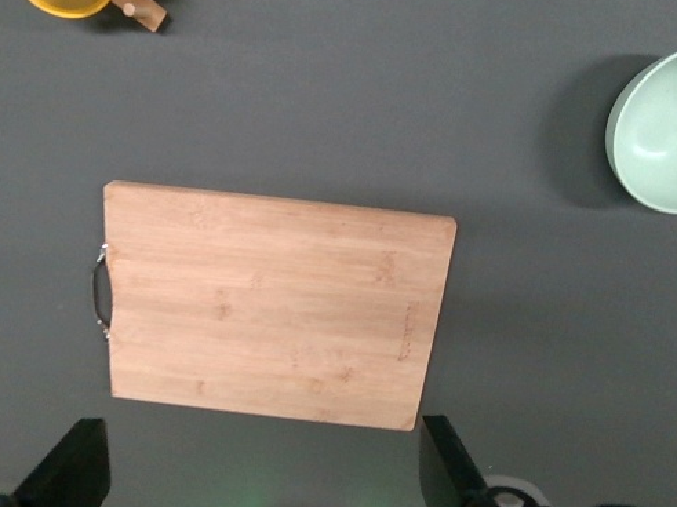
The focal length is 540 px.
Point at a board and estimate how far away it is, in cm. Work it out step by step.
Position in the image: (266, 306)
Opposite edges: (111, 289), (435, 325)
Apparent span = √((435 − 111)² + (325 − 289)²) = 326 px
Actual span ≈ 32.7 cm
Distance from the camera = focal length × actual span / apparent span = 540 × 32.7 / 326 = 54.2 cm
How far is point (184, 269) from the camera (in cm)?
52.4
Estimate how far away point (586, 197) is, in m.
0.491
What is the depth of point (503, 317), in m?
0.536
